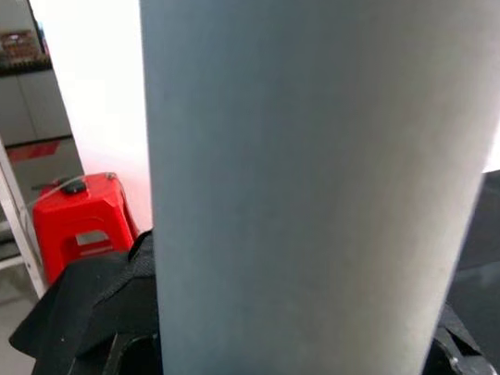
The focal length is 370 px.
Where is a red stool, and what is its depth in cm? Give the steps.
Pixel: (55, 214)
Opposite edges: (39, 242), (126, 204)
Apparent size = √((126 - 39)² + (242 - 204)²) = 95 px
Physical size ≈ 25.8 cm
Depth = focal length × physical size / apparent size = 370 × 25.8 / 95 = 100.5 cm
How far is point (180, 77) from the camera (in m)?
0.047
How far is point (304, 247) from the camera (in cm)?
4.8
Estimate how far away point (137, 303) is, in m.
0.067
